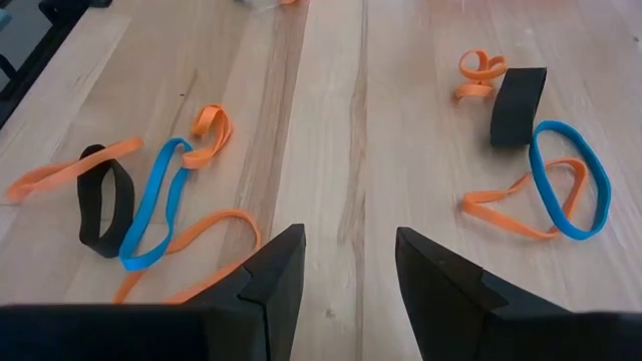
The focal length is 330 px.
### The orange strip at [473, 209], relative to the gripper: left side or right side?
My answer: right.

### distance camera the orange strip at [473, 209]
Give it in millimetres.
The orange strip at [473, 209] sits about 165 mm away.

